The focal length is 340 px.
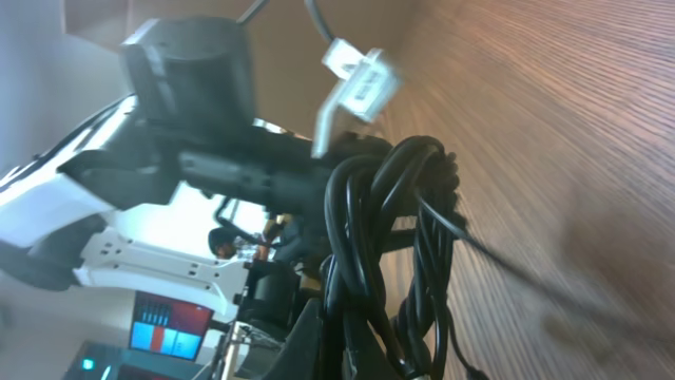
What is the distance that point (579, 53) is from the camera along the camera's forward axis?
0.27 m

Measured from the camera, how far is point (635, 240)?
19.0cm

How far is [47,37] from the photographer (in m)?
2.14

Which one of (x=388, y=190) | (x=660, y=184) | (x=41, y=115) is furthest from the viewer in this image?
(x=41, y=115)

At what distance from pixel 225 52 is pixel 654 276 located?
0.26m

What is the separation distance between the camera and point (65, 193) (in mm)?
268

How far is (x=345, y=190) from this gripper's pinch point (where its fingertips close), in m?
0.04

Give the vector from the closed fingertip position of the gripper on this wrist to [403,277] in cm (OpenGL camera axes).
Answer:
(8.3, -7.0, -31.5)

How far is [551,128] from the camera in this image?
27.3 cm

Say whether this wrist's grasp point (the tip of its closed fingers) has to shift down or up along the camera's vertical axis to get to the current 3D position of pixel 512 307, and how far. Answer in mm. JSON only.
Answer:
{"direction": "down", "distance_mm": 52}

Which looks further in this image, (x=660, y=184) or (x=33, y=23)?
(x=33, y=23)

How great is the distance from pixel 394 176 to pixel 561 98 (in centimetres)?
23.8

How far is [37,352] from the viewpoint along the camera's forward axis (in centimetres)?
322.4

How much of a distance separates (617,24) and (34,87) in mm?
3122

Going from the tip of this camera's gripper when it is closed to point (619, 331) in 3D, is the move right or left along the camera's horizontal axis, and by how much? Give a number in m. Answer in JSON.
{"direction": "right", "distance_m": 0.154}

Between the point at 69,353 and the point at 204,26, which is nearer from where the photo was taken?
the point at 204,26

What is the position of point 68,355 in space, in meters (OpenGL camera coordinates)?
(-2.627, -1.636, -3.344)

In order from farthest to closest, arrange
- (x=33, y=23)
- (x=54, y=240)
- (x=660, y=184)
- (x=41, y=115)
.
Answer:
(x=41, y=115) → (x=33, y=23) → (x=54, y=240) → (x=660, y=184)

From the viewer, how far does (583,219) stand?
22.1 centimetres

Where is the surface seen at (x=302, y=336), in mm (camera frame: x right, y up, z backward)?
(-6, -29, -68)

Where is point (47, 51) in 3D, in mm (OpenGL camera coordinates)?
(-1848, 893, -2188)

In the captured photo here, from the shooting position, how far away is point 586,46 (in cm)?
26.6

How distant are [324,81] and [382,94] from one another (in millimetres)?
677

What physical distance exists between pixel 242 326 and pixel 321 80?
0.62 metres

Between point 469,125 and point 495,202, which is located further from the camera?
point 469,125

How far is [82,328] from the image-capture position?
3.34 metres

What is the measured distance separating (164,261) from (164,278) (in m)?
0.02
